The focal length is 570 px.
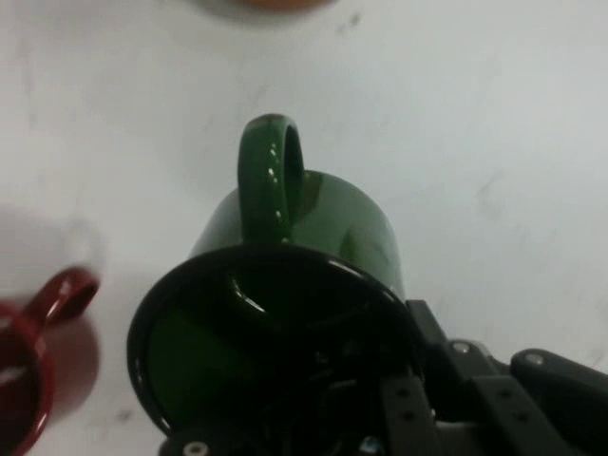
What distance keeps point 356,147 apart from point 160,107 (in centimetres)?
13.7

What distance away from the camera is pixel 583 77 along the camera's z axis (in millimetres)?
395

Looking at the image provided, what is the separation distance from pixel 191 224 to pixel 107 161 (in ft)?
0.23

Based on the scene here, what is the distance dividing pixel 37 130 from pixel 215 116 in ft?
0.39

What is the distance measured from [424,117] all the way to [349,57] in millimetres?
66

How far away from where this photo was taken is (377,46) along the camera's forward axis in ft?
1.30

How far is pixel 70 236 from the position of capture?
391 millimetres

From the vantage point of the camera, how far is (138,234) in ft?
1.28

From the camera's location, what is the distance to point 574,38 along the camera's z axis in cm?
39.6

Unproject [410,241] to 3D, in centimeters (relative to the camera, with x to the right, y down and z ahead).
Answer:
(7.2, 1.0, 39.1)

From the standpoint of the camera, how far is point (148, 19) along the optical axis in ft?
1.30

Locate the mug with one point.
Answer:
(284, 286)

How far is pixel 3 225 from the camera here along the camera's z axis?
391mm

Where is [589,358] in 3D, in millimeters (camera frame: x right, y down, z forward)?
(191, 88, 389)

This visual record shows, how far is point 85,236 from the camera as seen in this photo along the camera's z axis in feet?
1.28
